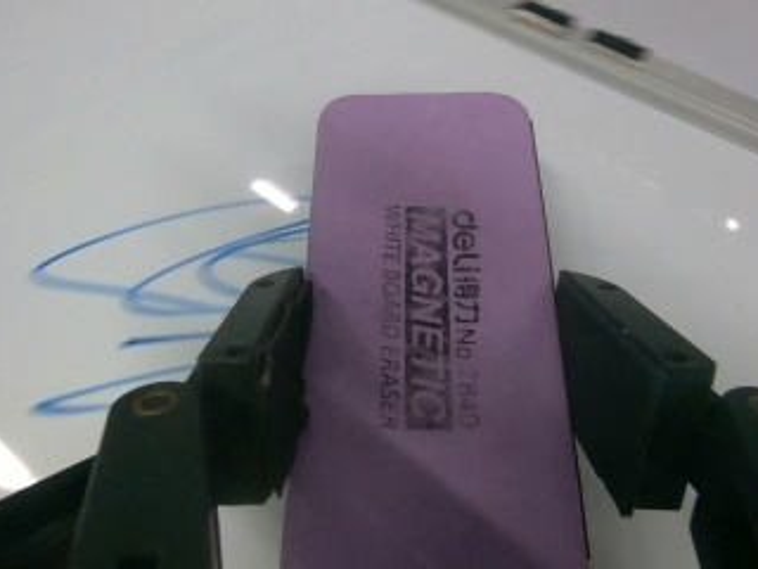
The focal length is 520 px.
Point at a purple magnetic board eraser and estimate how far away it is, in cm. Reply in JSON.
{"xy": [432, 482], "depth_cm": 8.0}
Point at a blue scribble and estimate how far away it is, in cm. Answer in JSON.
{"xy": [148, 302], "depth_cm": 13.4}
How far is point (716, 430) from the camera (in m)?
0.064
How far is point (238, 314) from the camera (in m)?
0.080
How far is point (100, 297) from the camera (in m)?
0.135
